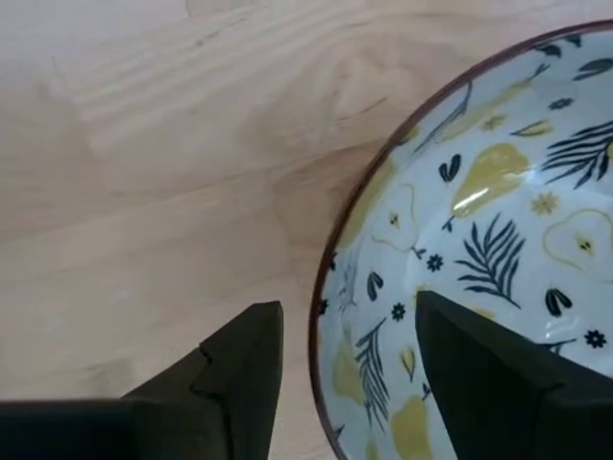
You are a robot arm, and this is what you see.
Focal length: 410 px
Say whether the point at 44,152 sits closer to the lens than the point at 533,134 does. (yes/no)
No
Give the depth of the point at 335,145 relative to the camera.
Around 5.7 inches
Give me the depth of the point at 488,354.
Around 2.8 inches
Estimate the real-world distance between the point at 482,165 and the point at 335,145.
Around 1.9 inches
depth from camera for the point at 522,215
Around 5.0 inches
